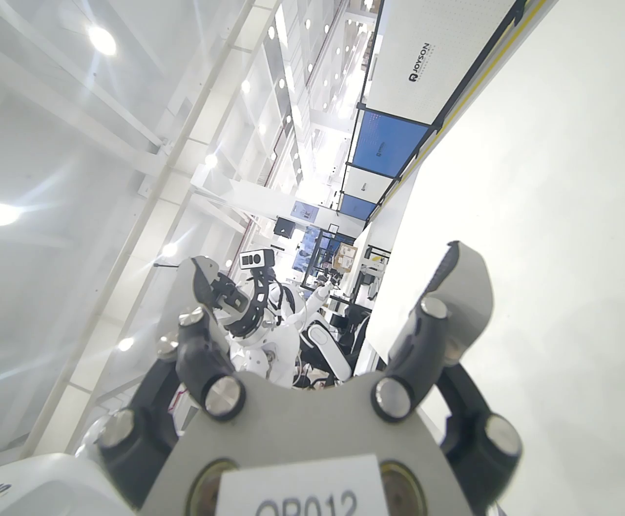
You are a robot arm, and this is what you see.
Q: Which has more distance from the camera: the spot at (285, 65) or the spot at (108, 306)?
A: spot at (285, 65)
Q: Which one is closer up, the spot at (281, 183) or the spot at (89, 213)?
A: spot at (89, 213)
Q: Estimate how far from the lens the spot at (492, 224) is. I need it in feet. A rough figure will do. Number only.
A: 1
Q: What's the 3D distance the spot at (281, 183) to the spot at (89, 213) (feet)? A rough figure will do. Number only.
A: 19
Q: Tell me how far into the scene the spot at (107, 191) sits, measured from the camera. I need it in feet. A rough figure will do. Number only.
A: 16
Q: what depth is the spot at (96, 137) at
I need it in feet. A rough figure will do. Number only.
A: 15
